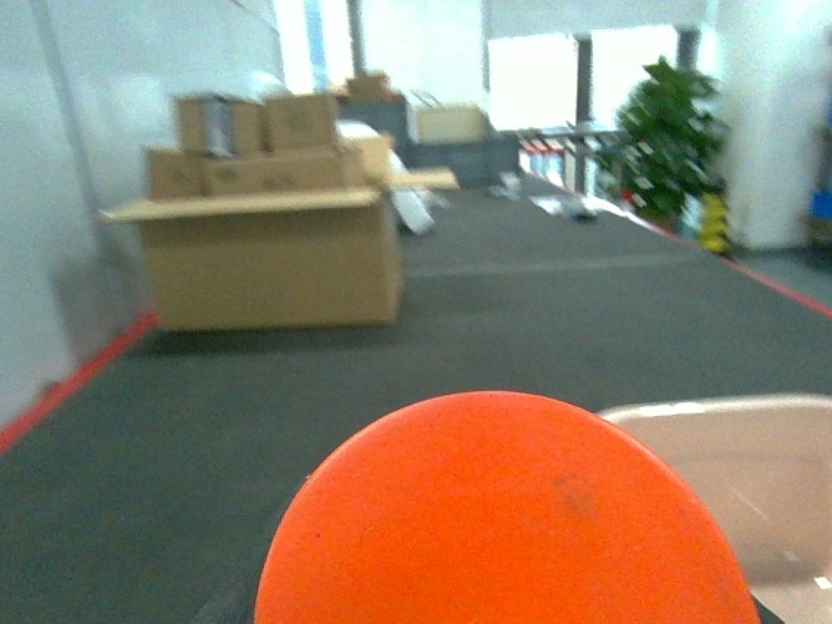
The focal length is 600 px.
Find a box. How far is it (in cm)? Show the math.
Position in the image: (301, 121)
Edge pixels: (267, 124), (335, 120)
Apparent size = √((335 - 267)² + (124 - 120)²) = 68 px
Physical size ≈ 12.3 cm
Distance from the camera = focal length · physical size / apparent size = 600 · 12.3 / 68 = 108.5 cm
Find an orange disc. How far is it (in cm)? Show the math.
Position in the image: (489, 549)
Edge pixels: (270, 550), (729, 550)
Apparent size = 729 - 270 = 459 px
Physical size ≈ 5.0 cm
Distance from the camera = focal length · physical size / apparent size = 600 · 5.0 / 459 = 6.5 cm
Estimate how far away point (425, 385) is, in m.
0.866
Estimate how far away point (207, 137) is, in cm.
103.7
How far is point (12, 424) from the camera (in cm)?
86.2
